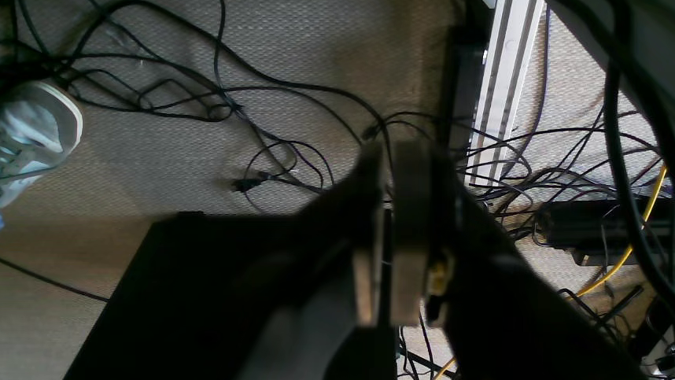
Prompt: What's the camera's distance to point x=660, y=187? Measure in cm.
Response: 71.0 cm

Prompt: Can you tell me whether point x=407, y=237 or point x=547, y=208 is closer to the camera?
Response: point x=407, y=237

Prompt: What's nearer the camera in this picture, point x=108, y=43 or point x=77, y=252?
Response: point x=108, y=43

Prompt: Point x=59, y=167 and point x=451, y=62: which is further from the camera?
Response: point x=59, y=167

